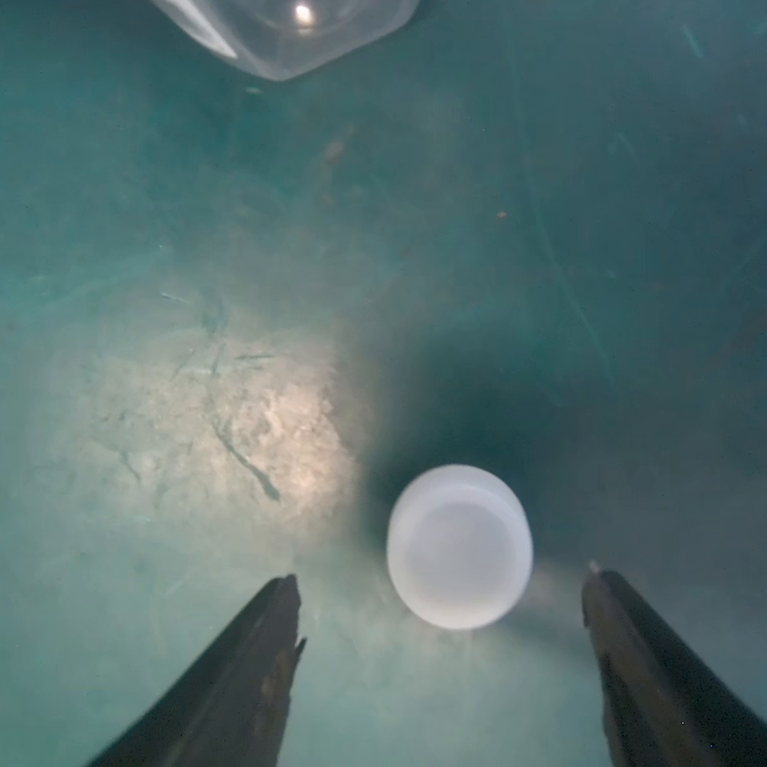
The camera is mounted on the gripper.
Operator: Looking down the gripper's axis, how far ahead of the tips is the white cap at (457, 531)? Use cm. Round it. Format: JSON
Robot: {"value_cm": 2}
